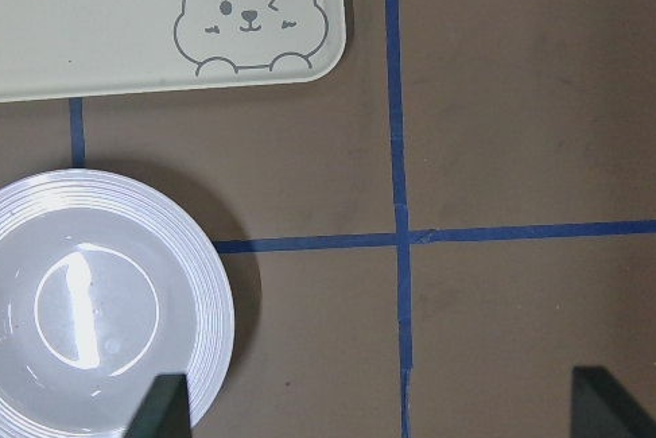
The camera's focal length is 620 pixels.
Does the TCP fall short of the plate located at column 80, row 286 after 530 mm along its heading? no
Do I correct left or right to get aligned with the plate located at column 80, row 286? left
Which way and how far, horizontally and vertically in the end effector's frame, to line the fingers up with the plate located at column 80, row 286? 204 mm left, 69 mm down
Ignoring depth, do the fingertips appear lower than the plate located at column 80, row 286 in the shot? yes
